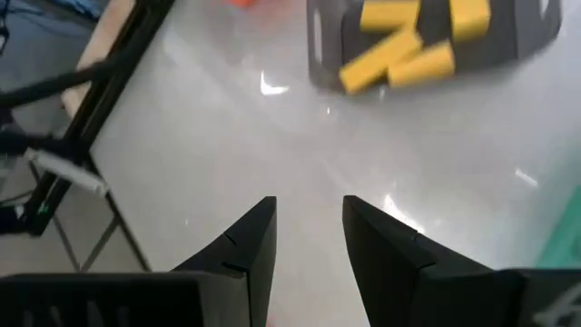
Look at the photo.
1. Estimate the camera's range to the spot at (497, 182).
28.3 centimeters
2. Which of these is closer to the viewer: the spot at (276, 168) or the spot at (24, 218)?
The spot at (276, 168)
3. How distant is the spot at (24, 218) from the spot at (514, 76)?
94.5 centimeters
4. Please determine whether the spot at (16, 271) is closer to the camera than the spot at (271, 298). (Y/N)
N
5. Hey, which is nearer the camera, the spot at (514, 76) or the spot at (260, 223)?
The spot at (260, 223)
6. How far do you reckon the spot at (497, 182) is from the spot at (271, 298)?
30.2 centimeters
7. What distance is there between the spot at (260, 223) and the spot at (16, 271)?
377.1 centimeters
